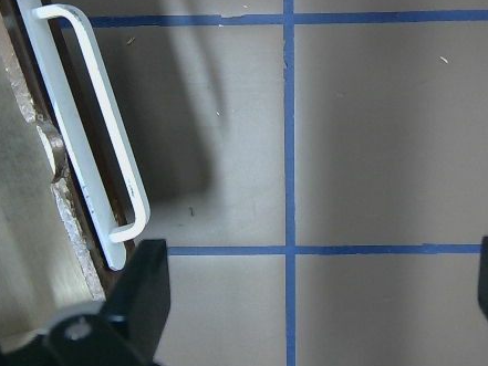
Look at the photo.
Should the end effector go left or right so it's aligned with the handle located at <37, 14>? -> Left
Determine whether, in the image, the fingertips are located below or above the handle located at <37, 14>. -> Below
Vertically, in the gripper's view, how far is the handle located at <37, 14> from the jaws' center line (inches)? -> Up 2.8 inches
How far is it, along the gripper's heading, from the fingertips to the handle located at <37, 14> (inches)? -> About 7.3 inches
